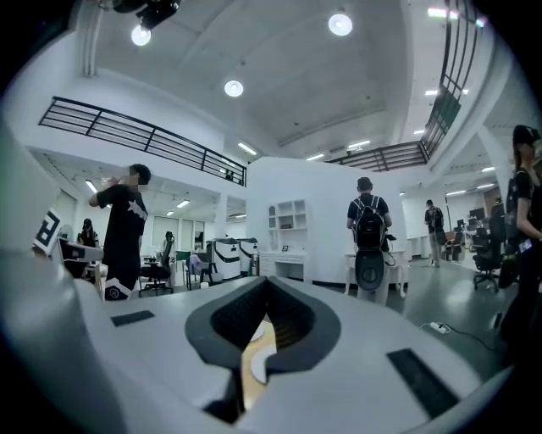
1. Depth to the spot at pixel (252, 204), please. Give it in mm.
3535 millimetres.
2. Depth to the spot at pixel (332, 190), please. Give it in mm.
2412 millimetres.
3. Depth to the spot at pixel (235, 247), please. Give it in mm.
2667 millimetres.
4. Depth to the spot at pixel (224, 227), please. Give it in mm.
3229 millimetres.
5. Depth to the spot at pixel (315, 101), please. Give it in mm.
3327 millimetres.
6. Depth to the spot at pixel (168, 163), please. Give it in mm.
2300 millimetres.
